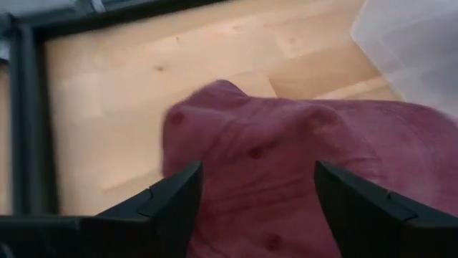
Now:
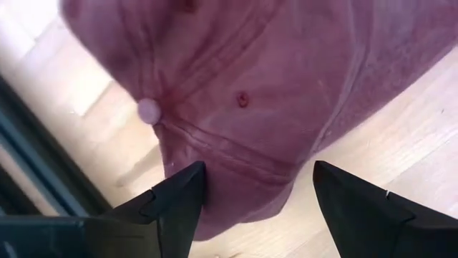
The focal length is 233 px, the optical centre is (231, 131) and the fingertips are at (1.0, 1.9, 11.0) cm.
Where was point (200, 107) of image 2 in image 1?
[224, 230]
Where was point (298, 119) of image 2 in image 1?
out of view
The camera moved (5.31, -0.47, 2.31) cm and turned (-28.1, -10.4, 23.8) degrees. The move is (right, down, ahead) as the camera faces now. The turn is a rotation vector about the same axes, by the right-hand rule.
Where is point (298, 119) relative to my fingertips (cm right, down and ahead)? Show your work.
In image 1: out of view, so can't triangulate
Depth by eye ≈ 11.0 cm
Right of the camera = (x - centre x) × depth / focal length = (298 - 231) × 11.0 / 233 = 3.2 cm
Down from the camera = (y - centre y) × depth / focal length = (119 - 131) × 11.0 / 233 = -0.6 cm
From the fingertips = (right, down, depth) - fingertips = (3.2, -0.6, 11.0) - (1.0, 1.9, 11.0) = (2.2, -2.5, 0.0) cm
Between the fingers? no
